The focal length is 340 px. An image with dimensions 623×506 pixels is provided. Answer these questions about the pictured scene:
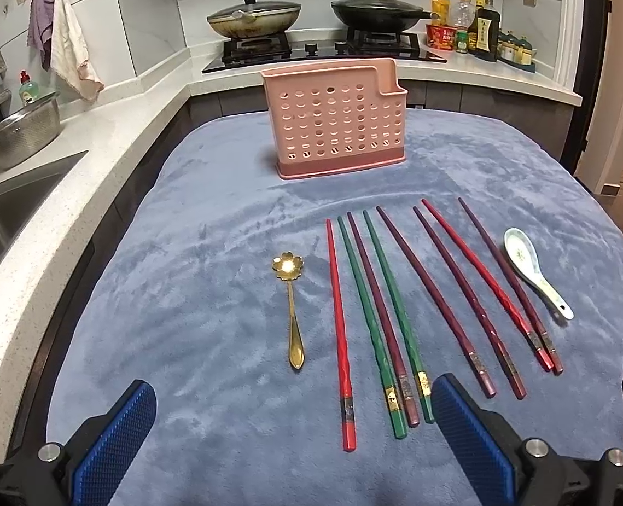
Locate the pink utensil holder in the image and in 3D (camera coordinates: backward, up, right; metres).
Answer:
(336, 120), at (-0.409, 0.171, 0.034)

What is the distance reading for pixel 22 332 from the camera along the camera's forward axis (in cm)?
23.2

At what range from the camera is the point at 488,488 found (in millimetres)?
61

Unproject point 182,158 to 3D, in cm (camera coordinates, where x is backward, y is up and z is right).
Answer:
(-54.9, 17.1, -22.5)

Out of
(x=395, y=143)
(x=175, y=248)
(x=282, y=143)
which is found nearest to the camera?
(x=175, y=248)

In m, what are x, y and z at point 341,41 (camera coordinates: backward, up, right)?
(-1.149, 0.845, 0.129)

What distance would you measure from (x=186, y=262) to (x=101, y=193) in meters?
0.207

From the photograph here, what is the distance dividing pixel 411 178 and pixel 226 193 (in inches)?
9.80

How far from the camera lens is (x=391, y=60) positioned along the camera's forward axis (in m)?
0.422

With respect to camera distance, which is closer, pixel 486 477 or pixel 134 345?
pixel 486 477

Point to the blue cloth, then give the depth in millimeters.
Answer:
(235, 472), 188 millimeters

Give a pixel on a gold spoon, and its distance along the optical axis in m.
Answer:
(291, 308), 0.288 m

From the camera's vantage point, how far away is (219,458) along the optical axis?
195 millimetres

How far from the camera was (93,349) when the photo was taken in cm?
26.1

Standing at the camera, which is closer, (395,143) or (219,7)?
(395,143)

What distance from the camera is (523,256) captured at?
1.004 ft

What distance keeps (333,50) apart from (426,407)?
1073mm

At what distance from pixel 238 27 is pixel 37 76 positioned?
0.655m

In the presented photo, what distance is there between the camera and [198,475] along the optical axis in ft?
0.607

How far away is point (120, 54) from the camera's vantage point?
71.1 cm
